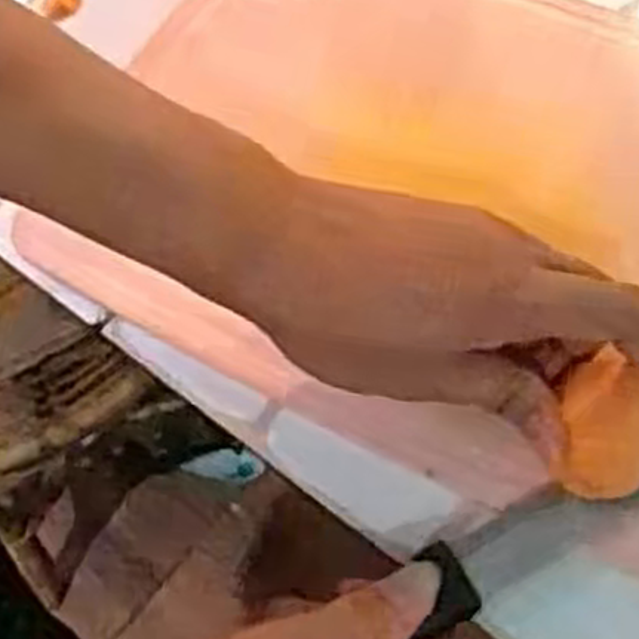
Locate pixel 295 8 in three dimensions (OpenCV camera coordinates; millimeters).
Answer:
(-12, -149, 541)

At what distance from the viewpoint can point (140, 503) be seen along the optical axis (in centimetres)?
138.3

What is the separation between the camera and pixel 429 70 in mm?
515

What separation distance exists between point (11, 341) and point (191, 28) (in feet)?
1.587

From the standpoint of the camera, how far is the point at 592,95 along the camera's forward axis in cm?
49.7

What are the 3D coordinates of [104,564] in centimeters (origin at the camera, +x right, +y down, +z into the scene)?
(-24.3, 27.7, 134.7)

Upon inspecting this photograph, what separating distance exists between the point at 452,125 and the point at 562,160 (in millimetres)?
52

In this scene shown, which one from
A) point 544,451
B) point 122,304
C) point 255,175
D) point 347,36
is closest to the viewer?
point 255,175

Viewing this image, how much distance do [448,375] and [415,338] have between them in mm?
22

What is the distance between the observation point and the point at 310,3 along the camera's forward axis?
541 mm

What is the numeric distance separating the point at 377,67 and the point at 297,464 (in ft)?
0.624

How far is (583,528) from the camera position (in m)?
0.408

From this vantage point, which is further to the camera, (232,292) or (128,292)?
(128,292)

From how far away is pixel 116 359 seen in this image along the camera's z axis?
1.002 metres

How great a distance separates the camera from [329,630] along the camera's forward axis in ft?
1.212

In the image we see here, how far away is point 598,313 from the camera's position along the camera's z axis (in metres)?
0.385

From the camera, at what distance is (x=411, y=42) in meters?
0.523

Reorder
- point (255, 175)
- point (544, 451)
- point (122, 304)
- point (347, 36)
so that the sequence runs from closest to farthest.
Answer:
point (255, 175) → point (544, 451) → point (122, 304) → point (347, 36)

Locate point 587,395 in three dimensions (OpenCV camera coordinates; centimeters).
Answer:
(9.6, 2.7, 40.8)

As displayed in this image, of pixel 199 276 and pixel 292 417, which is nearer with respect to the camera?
pixel 199 276

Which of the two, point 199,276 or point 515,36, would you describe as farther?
point 515,36

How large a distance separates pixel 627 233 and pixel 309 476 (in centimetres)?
16.4

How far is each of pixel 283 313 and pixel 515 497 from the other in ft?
0.366
